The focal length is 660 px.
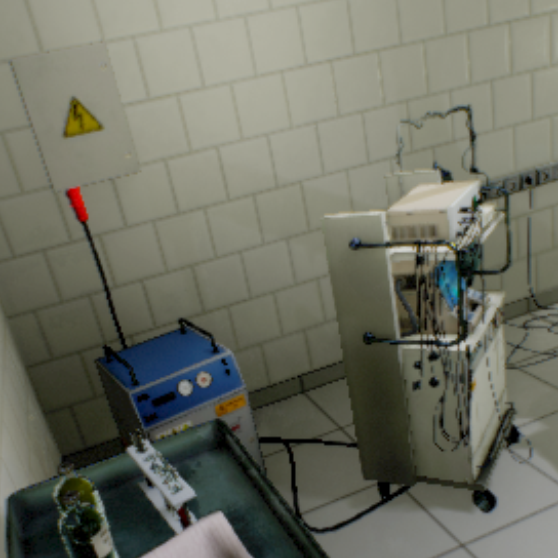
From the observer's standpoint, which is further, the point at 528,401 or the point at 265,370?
the point at 265,370

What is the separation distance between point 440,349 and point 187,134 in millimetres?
1585

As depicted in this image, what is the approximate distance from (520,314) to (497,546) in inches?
80.6

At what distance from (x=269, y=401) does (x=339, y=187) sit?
46.0 inches

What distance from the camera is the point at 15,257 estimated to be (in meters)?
2.92

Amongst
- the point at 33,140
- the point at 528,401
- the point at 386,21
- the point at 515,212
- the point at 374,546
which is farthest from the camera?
the point at 515,212

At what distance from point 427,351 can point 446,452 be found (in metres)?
0.41

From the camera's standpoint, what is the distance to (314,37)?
320cm

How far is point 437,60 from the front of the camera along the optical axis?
11.3 ft

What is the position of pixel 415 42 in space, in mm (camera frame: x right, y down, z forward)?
(660, -1111, 3382)

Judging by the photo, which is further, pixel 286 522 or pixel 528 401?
pixel 528 401

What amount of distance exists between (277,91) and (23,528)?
233cm

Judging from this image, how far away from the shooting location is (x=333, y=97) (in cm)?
329

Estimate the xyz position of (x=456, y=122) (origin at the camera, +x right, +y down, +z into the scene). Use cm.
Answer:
(92, -78, 356)

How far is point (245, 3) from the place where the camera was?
306 centimetres

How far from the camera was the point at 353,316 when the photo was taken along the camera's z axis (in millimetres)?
2284

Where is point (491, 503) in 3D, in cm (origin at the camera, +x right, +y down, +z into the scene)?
(78, 83, 232)

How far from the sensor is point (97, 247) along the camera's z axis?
304 centimetres

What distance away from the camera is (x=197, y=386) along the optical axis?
2.42m

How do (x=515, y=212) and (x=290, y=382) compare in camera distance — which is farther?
(x=515, y=212)

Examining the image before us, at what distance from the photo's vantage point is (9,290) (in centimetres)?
294

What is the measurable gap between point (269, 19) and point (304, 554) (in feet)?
8.35

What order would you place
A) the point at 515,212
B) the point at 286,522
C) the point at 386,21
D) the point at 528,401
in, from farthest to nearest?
the point at 515,212 > the point at 386,21 > the point at 528,401 > the point at 286,522
